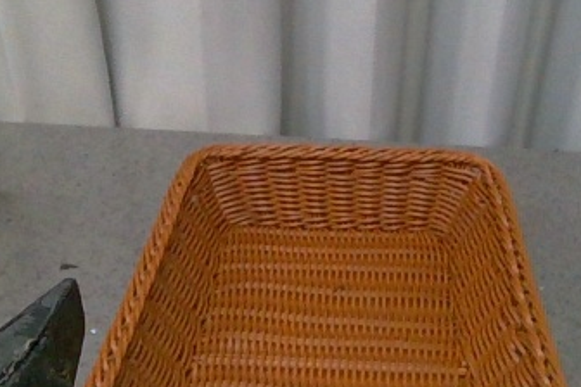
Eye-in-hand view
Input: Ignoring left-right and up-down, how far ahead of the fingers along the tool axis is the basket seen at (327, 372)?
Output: 0.219m
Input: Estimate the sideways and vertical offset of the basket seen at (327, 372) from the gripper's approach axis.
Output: 0.010m to the right, 0.264m down
